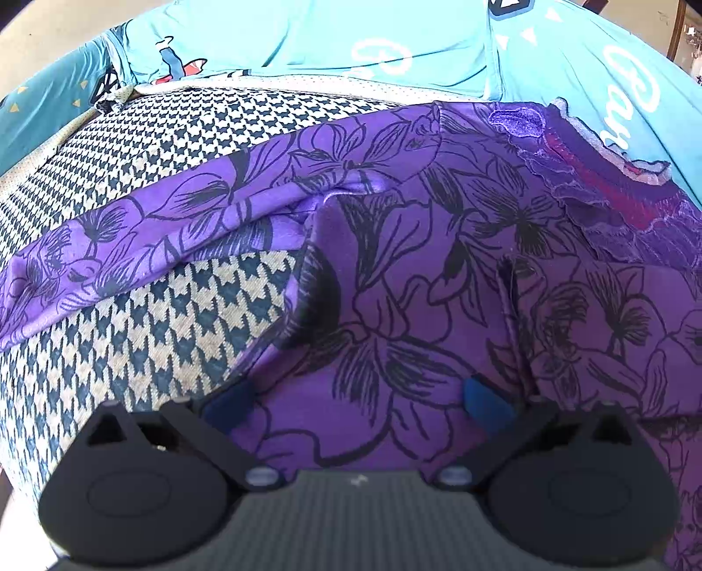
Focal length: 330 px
### Depth of the point at [450, 259] from the viewer?
0.186 meters

### depth of the point at [585, 98]
0.238 meters

### Of the point at [157, 289] and the point at [168, 175], which lies nearer to the camera?
the point at [157, 289]

### How far is the point at [301, 435] from where the picture was taken?
0.133 meters

### How far back from the lens is the point at [120, 146]?
0.301 meters

### What's the depth of the point at [205, 121] in this frame?
0.299 meters

### Tell me the distance between the point at [120, 146] and the point at [585, 98].
0.557 meters

